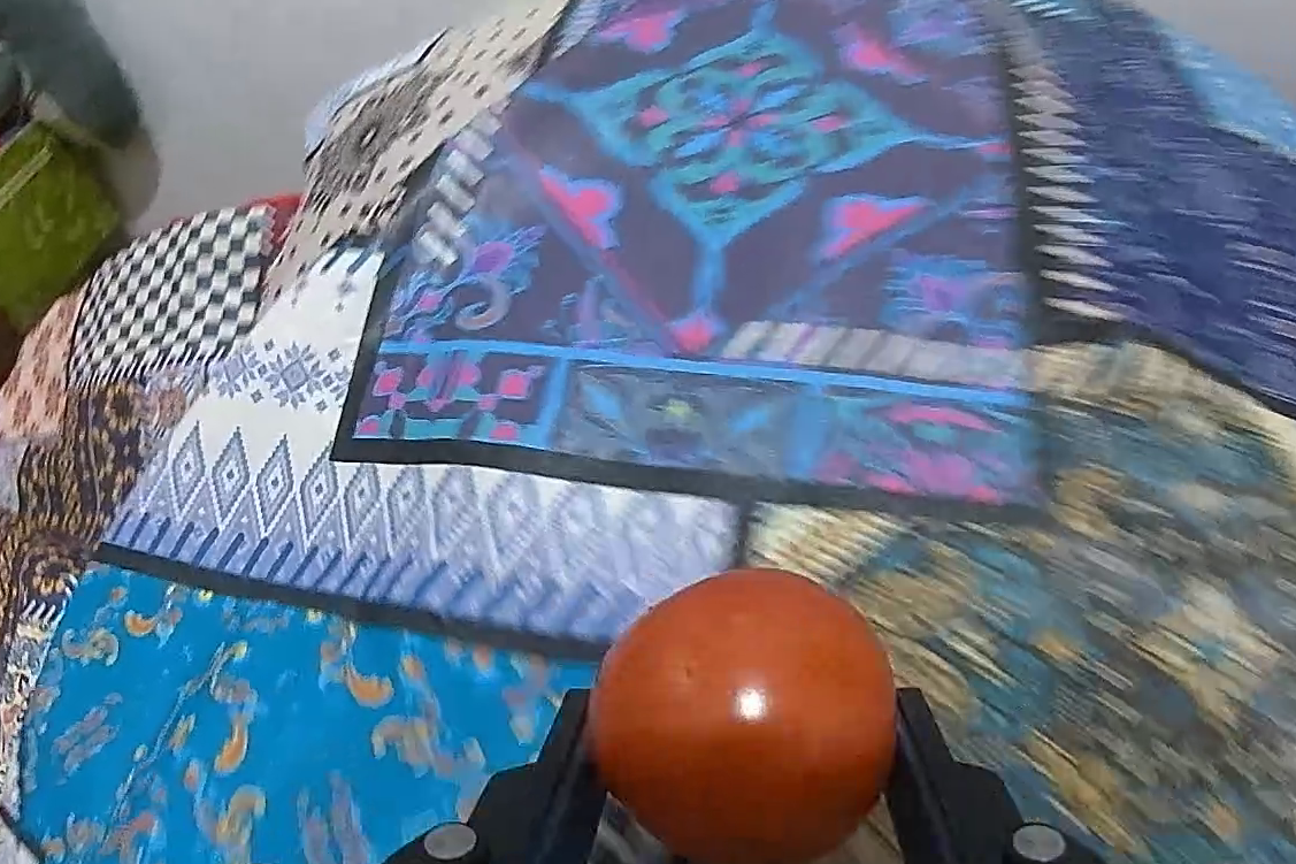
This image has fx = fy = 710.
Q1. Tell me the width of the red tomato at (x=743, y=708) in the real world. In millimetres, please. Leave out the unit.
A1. 43

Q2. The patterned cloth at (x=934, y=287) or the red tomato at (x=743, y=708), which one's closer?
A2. red tomato

